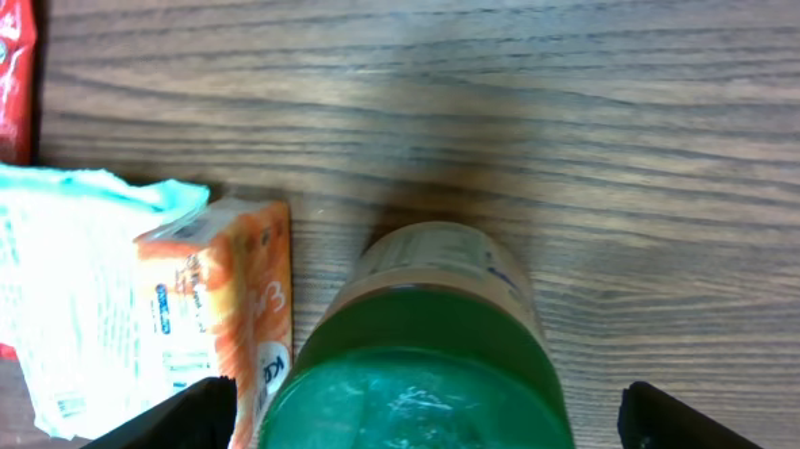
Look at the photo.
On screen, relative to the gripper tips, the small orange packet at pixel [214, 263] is higher.
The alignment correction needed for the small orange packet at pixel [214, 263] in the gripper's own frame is 6 centimetres left and 2 centimetres up.
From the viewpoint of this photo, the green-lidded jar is 8 centimetres away.
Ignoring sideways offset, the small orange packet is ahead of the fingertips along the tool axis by 3 centimetres.
